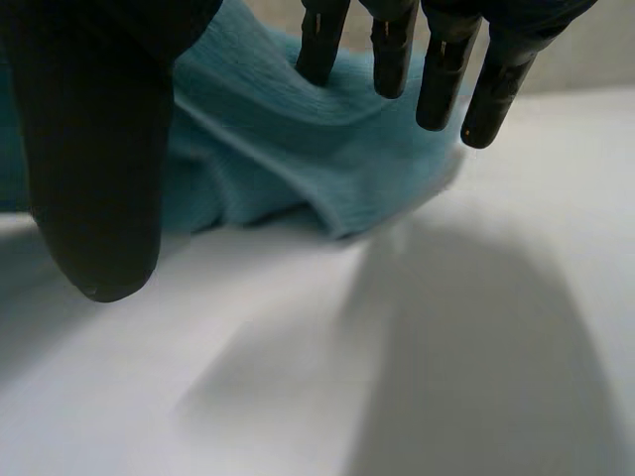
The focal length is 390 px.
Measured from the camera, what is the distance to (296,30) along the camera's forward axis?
1.975 ft

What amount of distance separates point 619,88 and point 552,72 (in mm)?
82

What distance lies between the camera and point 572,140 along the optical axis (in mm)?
379

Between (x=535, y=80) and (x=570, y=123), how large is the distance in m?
0.143

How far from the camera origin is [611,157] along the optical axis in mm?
338

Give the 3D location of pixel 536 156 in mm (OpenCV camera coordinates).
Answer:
(206, -73, 360)

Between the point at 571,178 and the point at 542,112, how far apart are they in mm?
187

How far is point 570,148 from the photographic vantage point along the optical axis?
364 mm

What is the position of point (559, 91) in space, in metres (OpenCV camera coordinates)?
(0.332, -0.194, 0.524)

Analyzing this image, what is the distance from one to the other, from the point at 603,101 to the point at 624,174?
0.694 feet

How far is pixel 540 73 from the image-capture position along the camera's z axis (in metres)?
0.523

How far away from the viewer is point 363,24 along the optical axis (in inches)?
22.20

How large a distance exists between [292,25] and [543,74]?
14.50 inches

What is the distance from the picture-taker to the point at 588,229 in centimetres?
25.3

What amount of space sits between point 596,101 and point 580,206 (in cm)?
28.0

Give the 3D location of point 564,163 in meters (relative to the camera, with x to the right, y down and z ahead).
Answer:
(0.220, -0.063, 0.341)

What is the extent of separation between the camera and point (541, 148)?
0.373 metres

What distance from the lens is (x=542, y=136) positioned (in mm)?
397
